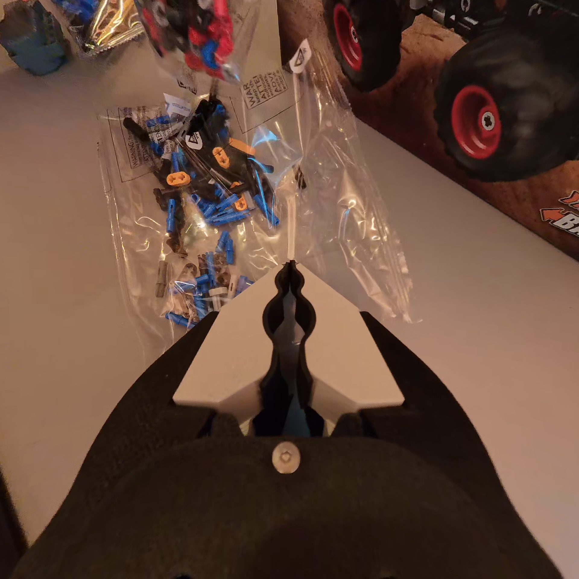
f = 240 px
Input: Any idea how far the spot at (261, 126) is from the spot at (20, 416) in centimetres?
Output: 24.3 cm
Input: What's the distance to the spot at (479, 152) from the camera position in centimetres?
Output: 13.6 cm
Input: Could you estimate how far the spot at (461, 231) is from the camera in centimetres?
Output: 15.3 cm
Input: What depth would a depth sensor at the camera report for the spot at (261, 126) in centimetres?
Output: 18.1 cm
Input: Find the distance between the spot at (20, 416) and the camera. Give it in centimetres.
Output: 14.3 cm
